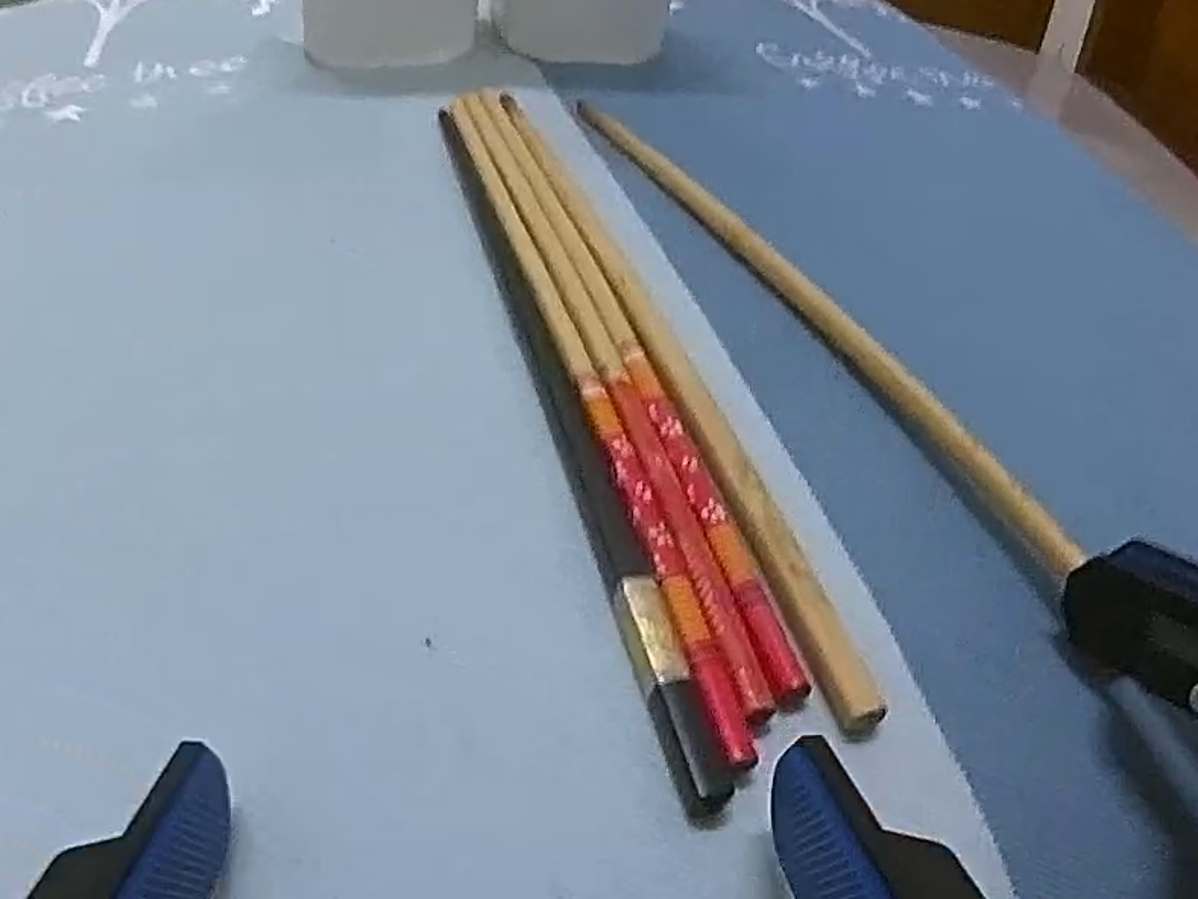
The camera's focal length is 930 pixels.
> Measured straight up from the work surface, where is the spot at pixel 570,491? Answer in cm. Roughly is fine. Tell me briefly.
Measured up from the work surface, the spot at pixel 570,491 is at 0 centimetres.
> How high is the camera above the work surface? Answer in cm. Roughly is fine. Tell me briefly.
The lens's height over the work surface is 12 centimetres.
